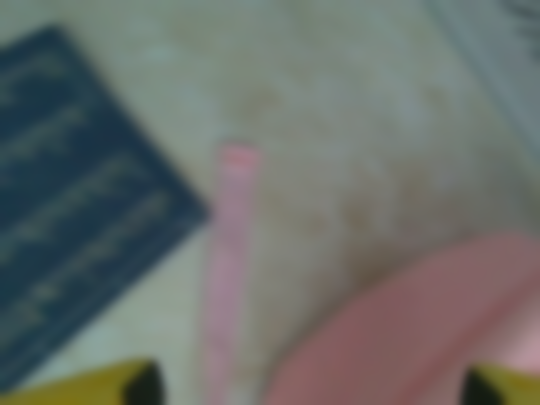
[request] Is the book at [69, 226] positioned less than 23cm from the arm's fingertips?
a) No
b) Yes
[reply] b
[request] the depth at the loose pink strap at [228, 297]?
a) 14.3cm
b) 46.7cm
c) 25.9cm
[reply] c
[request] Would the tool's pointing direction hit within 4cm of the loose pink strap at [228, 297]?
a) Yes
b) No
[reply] b
